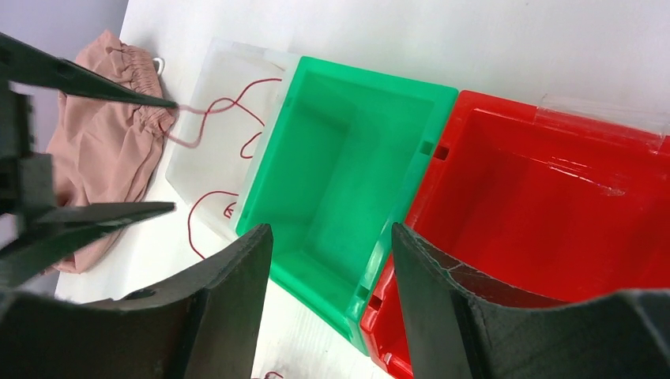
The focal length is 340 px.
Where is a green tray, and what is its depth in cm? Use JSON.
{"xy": [361, 121], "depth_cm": 29.6}
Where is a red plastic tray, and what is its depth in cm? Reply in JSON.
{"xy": [543, 199], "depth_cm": 21.8}
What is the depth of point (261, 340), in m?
0.34
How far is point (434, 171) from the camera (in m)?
0.19
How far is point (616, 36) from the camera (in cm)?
20.9
